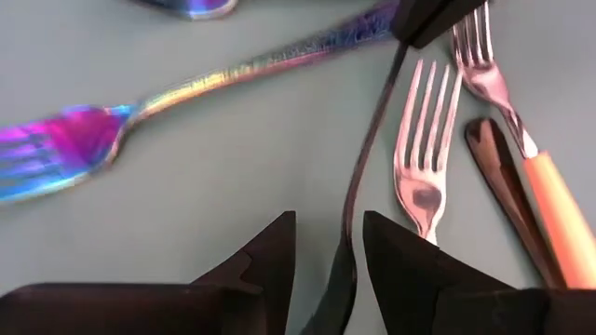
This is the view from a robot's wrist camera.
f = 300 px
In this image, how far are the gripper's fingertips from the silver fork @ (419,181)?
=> 1.7 inches
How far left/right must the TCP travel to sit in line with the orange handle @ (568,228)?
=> right by 3.9 inches
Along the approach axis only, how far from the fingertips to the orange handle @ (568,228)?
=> 0.4 inches
